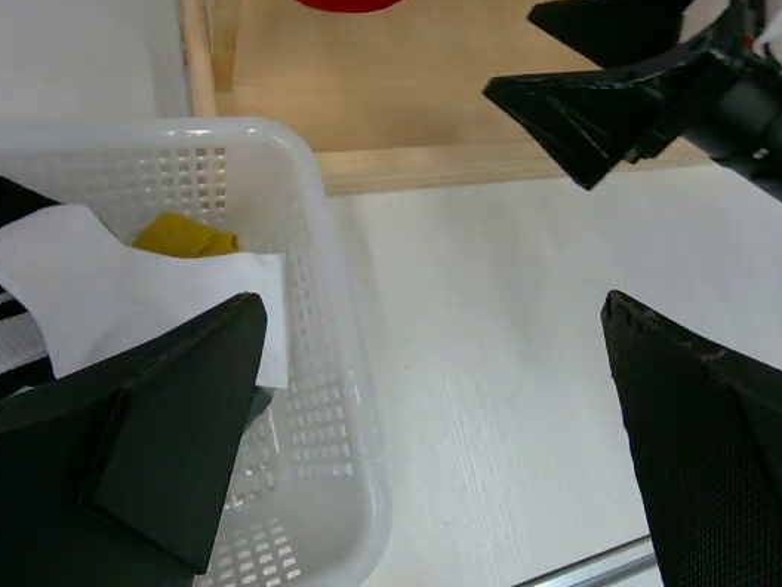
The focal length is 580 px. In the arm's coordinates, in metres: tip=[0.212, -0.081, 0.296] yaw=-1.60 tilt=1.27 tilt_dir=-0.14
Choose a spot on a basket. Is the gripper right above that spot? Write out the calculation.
Basket: pixel (305, 519)
Going straight down, the gripper lands at: (304, 396)
Offset right in the image ~ 0.008 m
Offset up in the image ~ -0.068 m
Image right, in the arm's axes = (cos(yaw), sin(yaw)) = (cos(-1.60), sin(-1.60)) = (-0.029, -1.000)
Image up, in the arm's axes = (-sin(yaw), cos(yaw)) = (1.000, -0.029)
Move = offset right * image right + offset up * image up = 0.008 * (-0.029, -1.000) + (-0.068) * (1.000, -0.029) = (-0.068, -0.006) m
Target = tip + move = (0.212, -0.081) + (-0.068, -0.006) = (0.144, -0.087) m
Length of the move = sqrt((-0.068)**2 + (-0.006)**2) = 0.068 m
Lined up (within 0.02 m)? 0.068 >= 0.02, so no
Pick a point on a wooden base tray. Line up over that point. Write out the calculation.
Wooden base tray: pixel (378, 89)
Going straight down, the gripper lands at: (304, 396)
Offset right in the image ~ 0.047 m
Offset up in the image ~ 0.263 m
Image right, in the arm's axes = (cos(yaw), sin(yaw)) = (cos(-1.60), sin(-1.60)) = (-0.029, -1.000)
Image up, in the arm's axes = (-sin(yaw), cos(yaw)) = (1.000, -0.029)
Move = offset right * image right + offset up * image up = 0.047 * (-0.029, -1.000) + 0.263 * (1.000, -0.029) = (0.262, -0.055) m
Target = tip + move = (0.212, -0.081) + (0.262, -0.055) = (0.474, -0.136) m
Length of the move = sqrt(0.262**2 + (-0.055)**2) = 0.268 m
Lined up before moving (within 0.02 m)? 0.268 >= 0.02, so no
